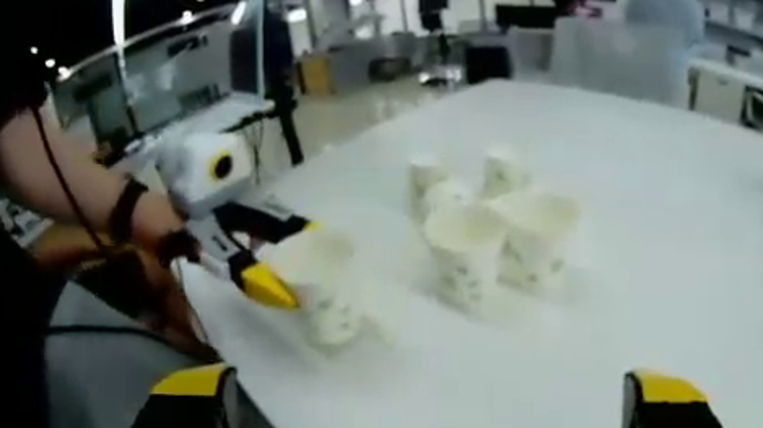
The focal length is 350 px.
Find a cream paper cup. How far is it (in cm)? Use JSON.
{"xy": [464, 233], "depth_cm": 30.3}
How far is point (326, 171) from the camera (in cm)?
65.6
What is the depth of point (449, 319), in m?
0.32
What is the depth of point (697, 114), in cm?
78.6
